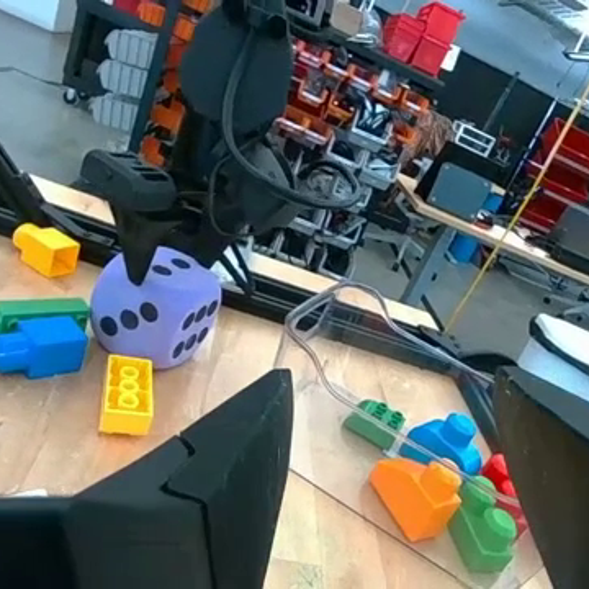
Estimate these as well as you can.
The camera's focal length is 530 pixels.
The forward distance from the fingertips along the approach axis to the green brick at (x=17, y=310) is 10 in.
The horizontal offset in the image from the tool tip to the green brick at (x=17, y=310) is 10 in left.
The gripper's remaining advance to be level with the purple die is 11 in.
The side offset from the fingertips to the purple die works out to 6 in left.
